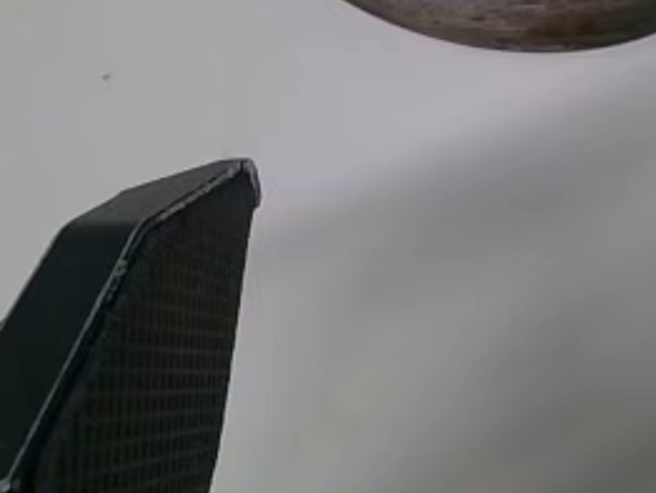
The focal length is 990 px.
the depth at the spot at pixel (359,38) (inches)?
8.8 in
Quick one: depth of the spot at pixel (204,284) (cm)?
8.8 cm
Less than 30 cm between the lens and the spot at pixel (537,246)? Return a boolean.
True
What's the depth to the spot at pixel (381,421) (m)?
0.179 m
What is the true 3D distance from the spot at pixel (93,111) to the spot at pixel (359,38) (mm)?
60 mm
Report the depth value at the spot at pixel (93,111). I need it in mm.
212 mm
